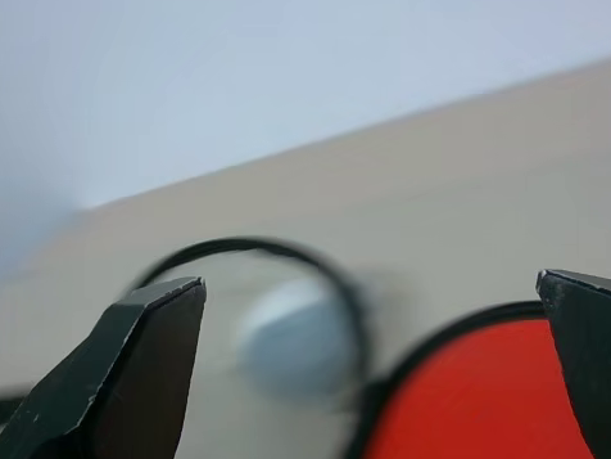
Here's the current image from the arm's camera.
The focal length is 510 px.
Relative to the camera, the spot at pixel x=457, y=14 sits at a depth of 0.484 m.
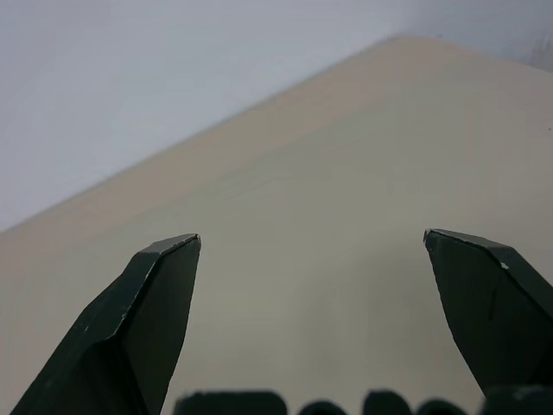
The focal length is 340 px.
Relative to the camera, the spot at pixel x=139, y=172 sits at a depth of 0.525 m.
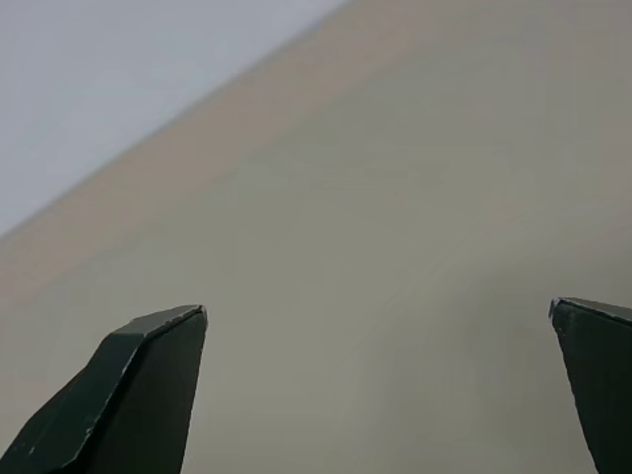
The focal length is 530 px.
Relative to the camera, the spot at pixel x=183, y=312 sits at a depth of 0.093 m.
